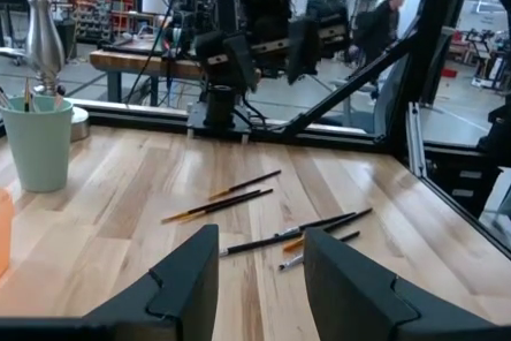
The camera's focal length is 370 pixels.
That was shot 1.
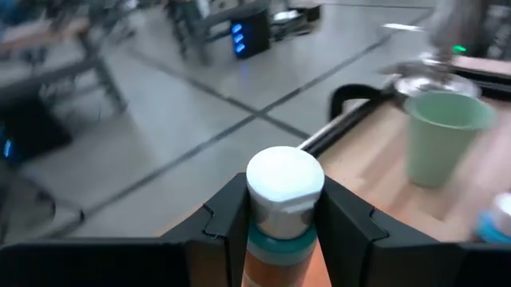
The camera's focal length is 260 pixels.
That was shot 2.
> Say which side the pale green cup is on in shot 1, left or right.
left
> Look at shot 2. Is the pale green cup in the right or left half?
right
